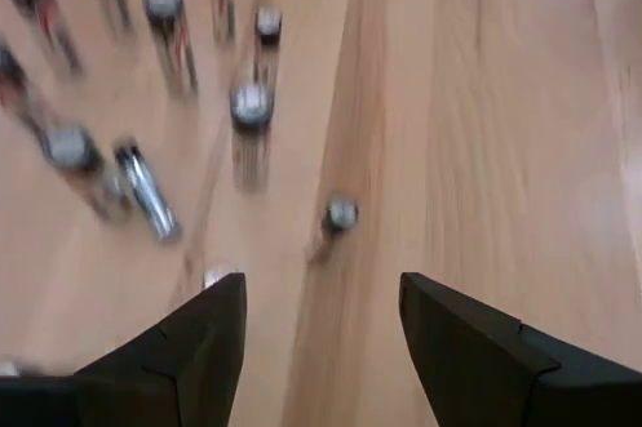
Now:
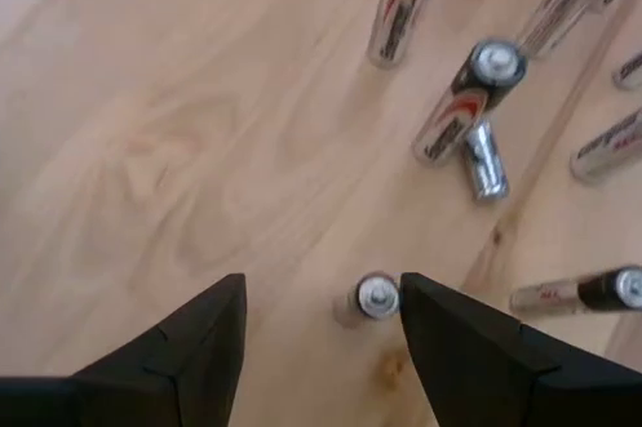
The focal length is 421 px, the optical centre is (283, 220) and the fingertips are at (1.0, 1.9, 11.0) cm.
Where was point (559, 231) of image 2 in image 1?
[238, 240]
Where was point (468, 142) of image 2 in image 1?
[134, 193]
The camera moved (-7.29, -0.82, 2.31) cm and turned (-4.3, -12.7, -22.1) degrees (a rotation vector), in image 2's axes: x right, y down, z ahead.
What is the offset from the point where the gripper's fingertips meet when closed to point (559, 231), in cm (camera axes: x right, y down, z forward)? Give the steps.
Same point in image 1: (238, 240)
Lens distortion: small
Without the rotation = (238, 240) rotated by (4.3, 12.7, 22.1) degrees = (331, 208)
Disparity in x = 331 - 559 = -228 px
Pixels from centre = 331 - 283 = 48 px
Depth = (focal length × move right - pixels from centre × move ahead) / disparity = (421 × (-7.29) - 48 × 2.31) / (-228) = (-3069.09 - 110.88) / (-228) = -3179.97 / (-228) = 13.9 cm
Right of the camera = (x - centre x) × depth / focal length = (559 - 283) × 13.9 / 421 = 9.1 cm
Down from the camera = (y - centre y) × depth / focal length = (231 - 220) × 13.9 / 421 = 0.4 cm
Offset = (right, down, depth) - fingertips = (9.1, 0.4, 13.9) - (1.0, 1.9, 11.0) = (8.1, -1.5, 2.9) cm
Between the fingers? no
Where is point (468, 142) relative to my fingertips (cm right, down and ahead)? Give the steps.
Same point in image 1: (134, 193)
Lens distortion: small
Without the rotation = (134, 193) rotated by (4.3, 12.7, 22.1) degrees = (256, 129)
Disparity in x = 256 - 468 = -212 px
Pixels from centre = 256 - 283 = -27 px
Depth = (focal length × move right - pixels from centre × move ahead) / disparity = (421 × (-7.29) - (-27) × 2.31) / (-212) = (-3069.09 - (-62.37)) / (-212) = -3006.72 / (-212) = 14.2 cm
Right of the camera = (x - centre x) × depth / focal length = (468 - 283) × 14.2 / 421 = 6.2 cm
Down from the camera = (y - centre y) × depth / focal length = (142 - 220) × 14.2 / 421 = -2.6 cm
Offset = (right, down, depth) - fingertips = (6.2, -2.6, 14.2) - (1.0, 1.9, 11.0) = (5.2, -4.5, 3.2) cm
Between the fingers? no
